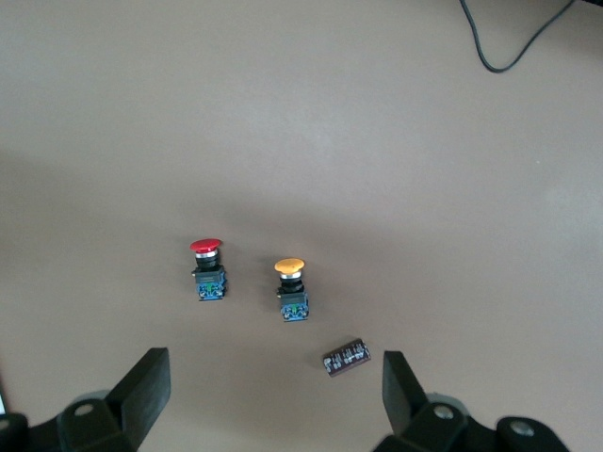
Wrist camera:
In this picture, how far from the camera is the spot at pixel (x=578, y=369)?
52.2 centimetres

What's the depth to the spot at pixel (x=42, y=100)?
47.3 centimetres

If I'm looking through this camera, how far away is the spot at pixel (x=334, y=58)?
46.0 centimetres

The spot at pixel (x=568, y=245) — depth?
49.4 centimetres

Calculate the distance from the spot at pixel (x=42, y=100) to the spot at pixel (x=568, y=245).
73.0 centimetres

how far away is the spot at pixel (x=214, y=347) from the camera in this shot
52.5 centimetres

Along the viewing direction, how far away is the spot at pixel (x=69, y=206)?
49.5 centimetres

